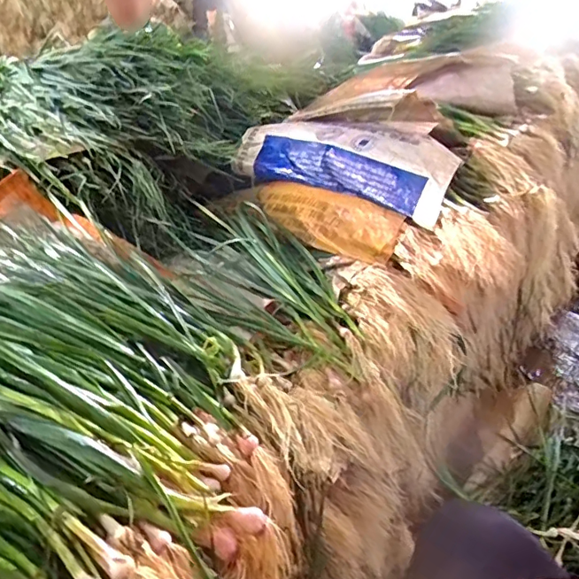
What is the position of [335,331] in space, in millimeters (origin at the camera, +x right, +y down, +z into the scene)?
(75, 68, 814)

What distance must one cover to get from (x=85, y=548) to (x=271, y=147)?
975mm

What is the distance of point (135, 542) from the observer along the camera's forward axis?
1.361 feet

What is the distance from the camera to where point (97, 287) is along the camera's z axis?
75.3 centimetres

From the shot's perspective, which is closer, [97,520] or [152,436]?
[97,520]

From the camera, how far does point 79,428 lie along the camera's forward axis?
0.48m

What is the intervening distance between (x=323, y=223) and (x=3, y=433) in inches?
28.92

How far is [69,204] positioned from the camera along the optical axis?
956 millimetres

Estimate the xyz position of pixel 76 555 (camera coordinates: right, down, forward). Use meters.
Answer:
(-0.172, 0.215, 0.406)

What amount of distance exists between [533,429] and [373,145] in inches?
28.25

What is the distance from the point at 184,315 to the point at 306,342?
18.8 centimetres

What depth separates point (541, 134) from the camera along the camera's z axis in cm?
117.9

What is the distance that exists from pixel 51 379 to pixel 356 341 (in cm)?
44.9

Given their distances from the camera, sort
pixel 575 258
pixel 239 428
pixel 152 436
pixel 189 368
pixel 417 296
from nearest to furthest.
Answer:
pixel 152 436 < pixel 239 428 < pixel 189 368 < pixel 417 296 < pixel 575 258

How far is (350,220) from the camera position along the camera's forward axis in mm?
1042

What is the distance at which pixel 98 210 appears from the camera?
1.05m

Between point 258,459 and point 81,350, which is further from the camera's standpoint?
point 81,350

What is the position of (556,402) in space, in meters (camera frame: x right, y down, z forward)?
(0.692, 0.293, 1.304)

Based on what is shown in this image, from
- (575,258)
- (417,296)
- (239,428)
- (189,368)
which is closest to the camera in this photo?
(239,428)

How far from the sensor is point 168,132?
3.756 feet

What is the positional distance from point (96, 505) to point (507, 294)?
894 millimetres

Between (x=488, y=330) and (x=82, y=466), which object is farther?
(x=488, y=330)

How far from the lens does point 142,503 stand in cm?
44.6
